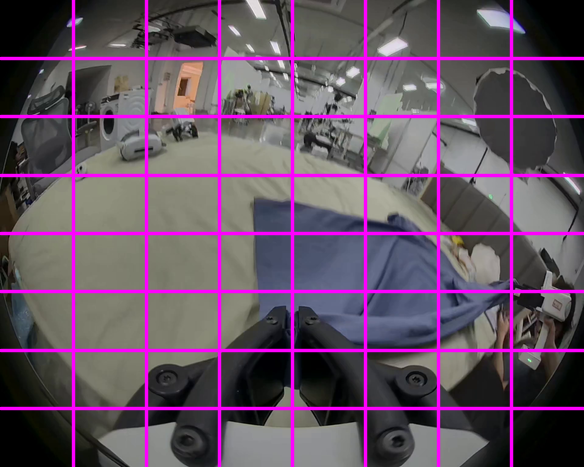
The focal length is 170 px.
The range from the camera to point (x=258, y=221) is 13.2 inches.
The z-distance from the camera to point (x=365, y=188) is 30.9 inches.
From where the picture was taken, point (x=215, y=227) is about 11.5 inches away.
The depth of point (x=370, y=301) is 9.4 inches.
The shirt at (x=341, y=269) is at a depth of 11.1 inches.
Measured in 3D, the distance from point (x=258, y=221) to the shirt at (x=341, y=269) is 7.1 inches.
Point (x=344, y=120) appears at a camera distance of 131.0 inches.
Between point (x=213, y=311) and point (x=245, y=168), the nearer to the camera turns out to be point (x=213, y=311).
